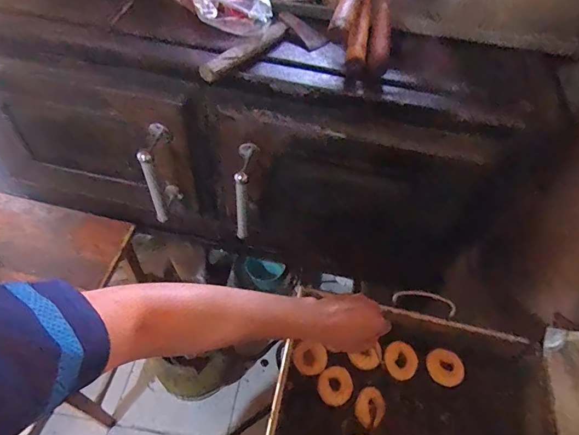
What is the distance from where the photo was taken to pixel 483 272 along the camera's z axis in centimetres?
111.1

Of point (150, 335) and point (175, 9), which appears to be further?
point (175, 9)

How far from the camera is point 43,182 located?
1.032 meters

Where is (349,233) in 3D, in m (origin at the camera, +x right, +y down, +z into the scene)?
(0.165, 0.044, 1.104)

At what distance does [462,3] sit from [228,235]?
2.428ft

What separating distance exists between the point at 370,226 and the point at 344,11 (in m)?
0.586

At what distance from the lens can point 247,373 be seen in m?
1.520

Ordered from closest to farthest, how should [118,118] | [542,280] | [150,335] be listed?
[150,335] → [118,118] → [542,280]

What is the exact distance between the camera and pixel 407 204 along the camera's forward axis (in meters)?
1.046

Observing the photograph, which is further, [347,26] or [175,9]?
[175,9]

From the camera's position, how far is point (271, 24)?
71.3 centimetres

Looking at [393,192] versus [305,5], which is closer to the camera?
[305,5]

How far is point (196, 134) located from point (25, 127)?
0.401 m

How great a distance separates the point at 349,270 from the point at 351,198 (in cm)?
26.1

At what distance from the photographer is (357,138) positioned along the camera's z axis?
0.758 m

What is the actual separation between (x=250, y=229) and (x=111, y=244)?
37.9 cm

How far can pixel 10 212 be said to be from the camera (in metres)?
1.085

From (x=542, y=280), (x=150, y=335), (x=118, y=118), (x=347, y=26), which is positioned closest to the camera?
(x=150, y=335)

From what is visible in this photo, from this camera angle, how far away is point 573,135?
0.912 metres

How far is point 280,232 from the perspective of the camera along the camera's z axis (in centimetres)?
107.2

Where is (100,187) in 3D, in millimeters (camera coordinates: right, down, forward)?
(-471, -75, 1004)

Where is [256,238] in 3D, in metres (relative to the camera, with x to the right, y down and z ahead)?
(-0.087, 0.057, 1.071)

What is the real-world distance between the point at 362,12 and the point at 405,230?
593 mm
